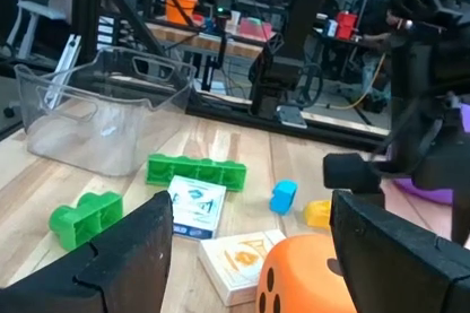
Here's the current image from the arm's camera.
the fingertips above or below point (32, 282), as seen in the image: Above.
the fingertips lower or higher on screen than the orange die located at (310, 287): Higher.
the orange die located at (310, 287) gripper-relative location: 4cm right; 11cm down; 9cm forward.
